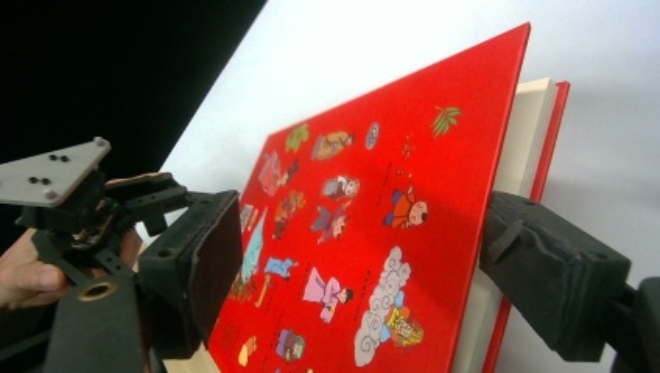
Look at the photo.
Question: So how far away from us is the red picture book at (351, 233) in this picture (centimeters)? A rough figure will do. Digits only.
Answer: 16

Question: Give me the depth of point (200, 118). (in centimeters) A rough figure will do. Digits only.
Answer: 46

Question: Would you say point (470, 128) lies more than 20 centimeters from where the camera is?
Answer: no

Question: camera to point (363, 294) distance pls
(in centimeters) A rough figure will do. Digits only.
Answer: 13

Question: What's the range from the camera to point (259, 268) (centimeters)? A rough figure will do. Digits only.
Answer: 22

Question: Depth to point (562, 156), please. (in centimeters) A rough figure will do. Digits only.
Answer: 16

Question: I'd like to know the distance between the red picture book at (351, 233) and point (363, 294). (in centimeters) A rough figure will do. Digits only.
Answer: 4

